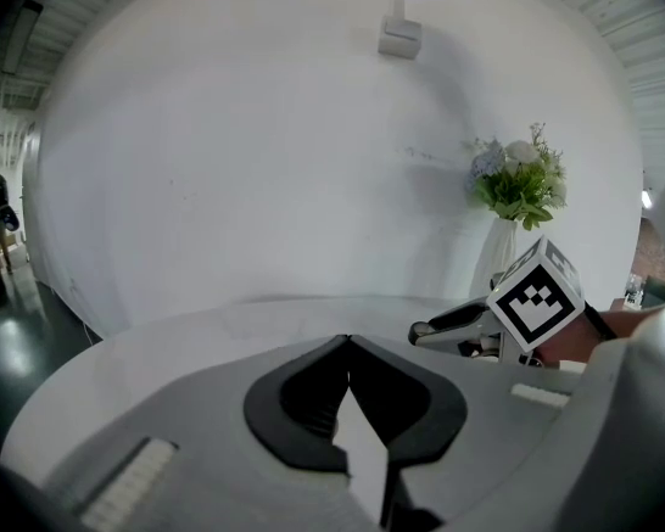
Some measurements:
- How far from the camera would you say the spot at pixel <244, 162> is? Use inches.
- 13.1 inches
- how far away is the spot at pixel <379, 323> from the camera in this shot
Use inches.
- 12.5 inches
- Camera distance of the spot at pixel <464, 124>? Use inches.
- 10.6 inches
